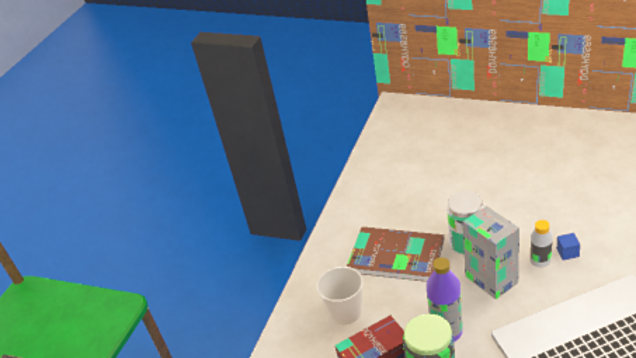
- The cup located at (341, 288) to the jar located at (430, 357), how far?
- About 1.1 feet, straight-line.
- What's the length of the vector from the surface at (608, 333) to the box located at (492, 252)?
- roughly 0.9 feet
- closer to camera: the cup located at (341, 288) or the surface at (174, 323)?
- Should be the cup located at (341, 288).
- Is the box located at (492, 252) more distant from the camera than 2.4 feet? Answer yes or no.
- yes
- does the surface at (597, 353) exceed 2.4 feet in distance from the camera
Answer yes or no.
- yes
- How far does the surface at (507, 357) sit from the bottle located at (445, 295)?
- Somewhere around 0.6 feet.
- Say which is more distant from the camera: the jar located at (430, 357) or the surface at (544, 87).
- The surface at (544, 87) is further away.
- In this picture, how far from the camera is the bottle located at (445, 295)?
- It's 4.5 feet away.
